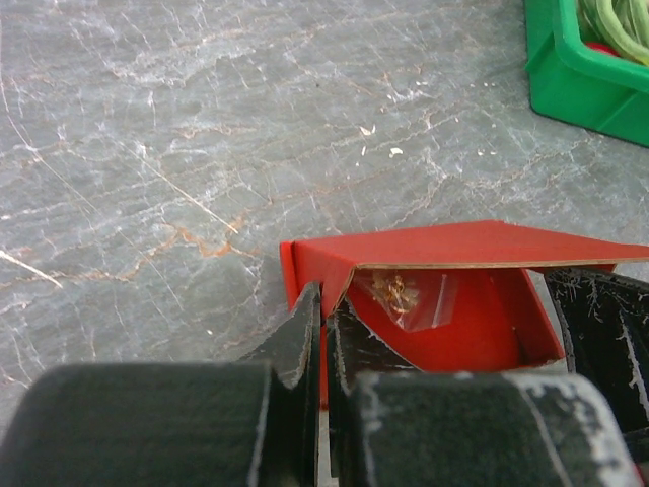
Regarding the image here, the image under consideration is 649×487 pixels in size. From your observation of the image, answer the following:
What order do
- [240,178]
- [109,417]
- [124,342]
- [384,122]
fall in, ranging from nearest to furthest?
[109,417] < [124,342] < [240,178] < [384,122]

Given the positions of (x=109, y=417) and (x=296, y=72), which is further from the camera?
(x=296, y=72)

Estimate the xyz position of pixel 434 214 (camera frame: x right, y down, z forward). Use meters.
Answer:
(0.066, -0.019, 0.254)

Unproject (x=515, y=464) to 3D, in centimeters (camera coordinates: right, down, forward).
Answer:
(1.4, 1.6, 2.9)

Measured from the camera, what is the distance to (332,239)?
0.203 metres

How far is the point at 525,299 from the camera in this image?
21.7 centimetres

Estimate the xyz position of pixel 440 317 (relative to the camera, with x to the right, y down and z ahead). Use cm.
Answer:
(6.2, 4.1, 22.3)

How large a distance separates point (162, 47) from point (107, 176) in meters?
0.113

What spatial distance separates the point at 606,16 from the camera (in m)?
0.297

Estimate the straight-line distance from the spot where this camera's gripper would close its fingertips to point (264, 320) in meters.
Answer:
0.065

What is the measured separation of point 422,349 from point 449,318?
2.5cm

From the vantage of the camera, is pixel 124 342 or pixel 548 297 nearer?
pixel 124 342

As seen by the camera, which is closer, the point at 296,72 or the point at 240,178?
the point at 240,178

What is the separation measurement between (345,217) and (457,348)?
9.8 cm

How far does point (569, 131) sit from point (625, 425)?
25.2 centimetres

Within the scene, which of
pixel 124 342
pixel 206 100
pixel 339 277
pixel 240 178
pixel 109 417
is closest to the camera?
pixel 109 417

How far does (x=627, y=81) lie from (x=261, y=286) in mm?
274

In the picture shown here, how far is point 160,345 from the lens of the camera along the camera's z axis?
18.8cm

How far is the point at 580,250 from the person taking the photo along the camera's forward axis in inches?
6.12

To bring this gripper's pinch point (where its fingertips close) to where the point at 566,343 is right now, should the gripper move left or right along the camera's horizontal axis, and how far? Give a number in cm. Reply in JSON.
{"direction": "right", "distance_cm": 10.1}

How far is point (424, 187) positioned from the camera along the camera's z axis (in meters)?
0.261

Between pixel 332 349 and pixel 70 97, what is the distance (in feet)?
0.820

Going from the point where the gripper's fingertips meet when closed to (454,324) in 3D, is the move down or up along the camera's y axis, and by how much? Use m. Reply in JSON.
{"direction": "down", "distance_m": 0.025}

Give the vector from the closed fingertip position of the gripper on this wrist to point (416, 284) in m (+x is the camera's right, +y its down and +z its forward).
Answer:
(0.051, 0.003, 0.077)

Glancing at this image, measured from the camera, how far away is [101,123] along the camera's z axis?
0.238 meters

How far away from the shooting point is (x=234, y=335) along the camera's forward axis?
19.7 centimetres

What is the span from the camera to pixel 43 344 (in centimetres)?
17.9
